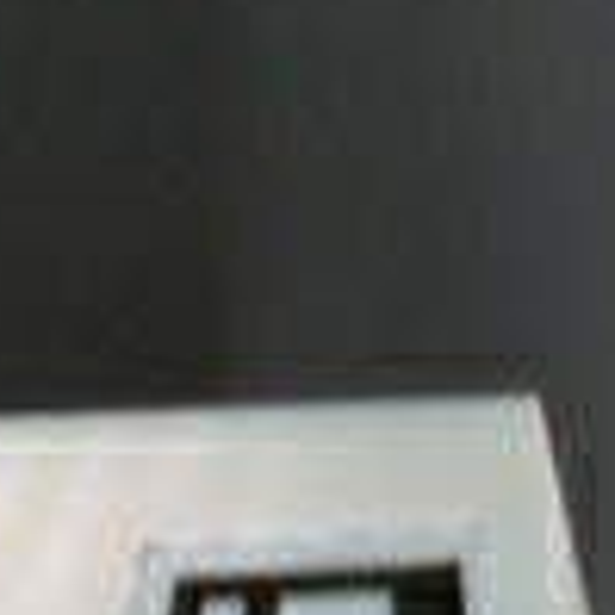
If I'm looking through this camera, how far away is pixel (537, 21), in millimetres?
112 millimetres
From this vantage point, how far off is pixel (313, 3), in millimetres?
111 millimetres
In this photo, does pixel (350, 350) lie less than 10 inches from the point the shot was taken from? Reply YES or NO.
YES
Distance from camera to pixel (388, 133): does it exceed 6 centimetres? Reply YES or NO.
YES
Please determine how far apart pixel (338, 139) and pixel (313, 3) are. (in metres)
0.009 metres
